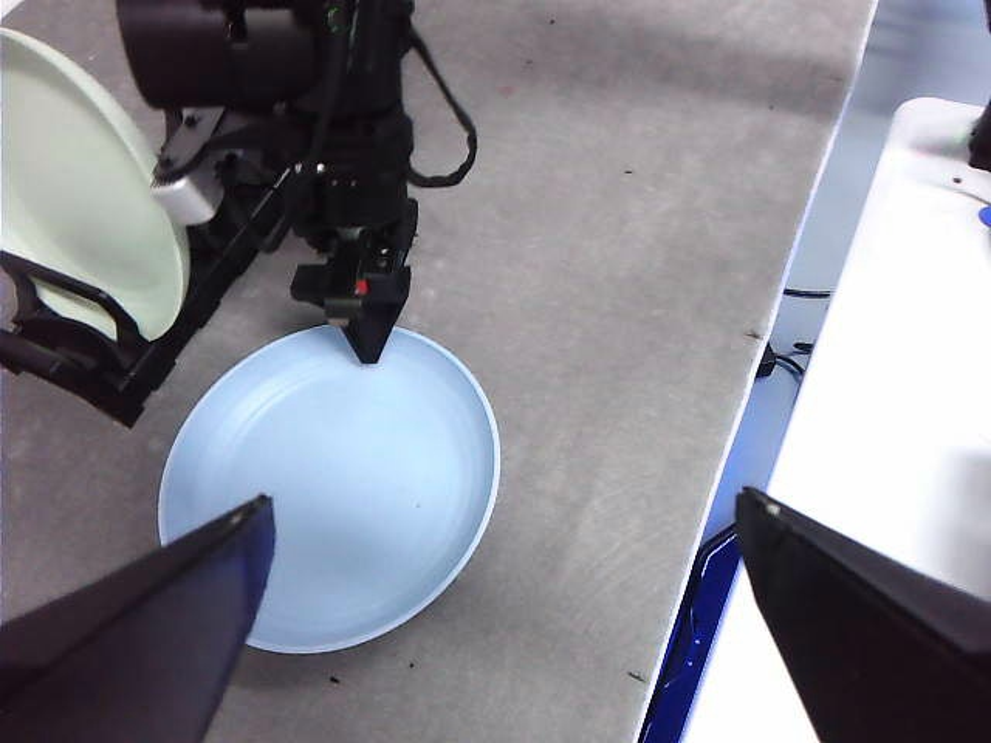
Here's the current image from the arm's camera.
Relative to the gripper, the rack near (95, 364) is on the left.
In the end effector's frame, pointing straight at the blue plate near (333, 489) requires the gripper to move down.
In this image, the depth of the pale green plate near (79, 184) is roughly 17.1 inches.
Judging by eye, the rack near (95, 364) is 18.3 inches from the camera.
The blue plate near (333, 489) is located 12.3 inches from the end effector's fingertips.
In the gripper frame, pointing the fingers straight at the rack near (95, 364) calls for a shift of 10.7 inches to the left and 3.4 inches down.
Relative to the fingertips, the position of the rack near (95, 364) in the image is higher.
